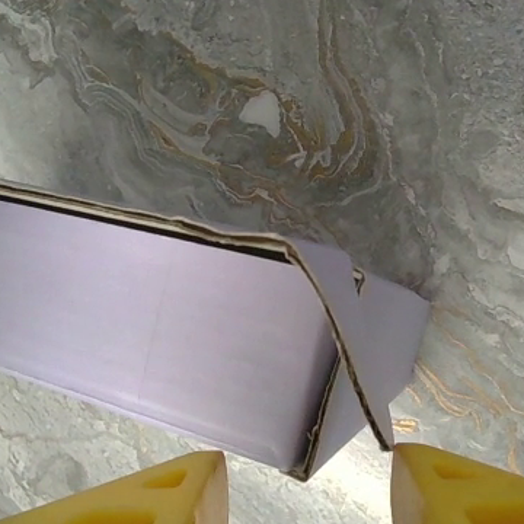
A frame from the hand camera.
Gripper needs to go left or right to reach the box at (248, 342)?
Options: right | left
left
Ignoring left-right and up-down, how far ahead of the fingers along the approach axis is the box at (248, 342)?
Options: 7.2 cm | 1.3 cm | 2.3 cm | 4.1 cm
2.3 cm
